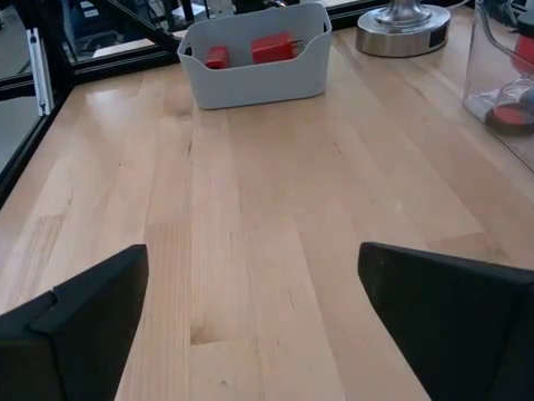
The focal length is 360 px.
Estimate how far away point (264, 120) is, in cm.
45.8
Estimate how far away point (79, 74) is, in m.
0.673
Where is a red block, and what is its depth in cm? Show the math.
Location: (272, 48)
Edges: (251, 52), (292, 44)
Span in pixels = sqrt((292 - 251)^2 + (52 - 44)^2) = 42 px
True span: about 5.6 cm
Depth = focal length * true span / span in pixels = 360 * 5.6 / 42 = 48.0 cm
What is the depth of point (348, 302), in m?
0.256
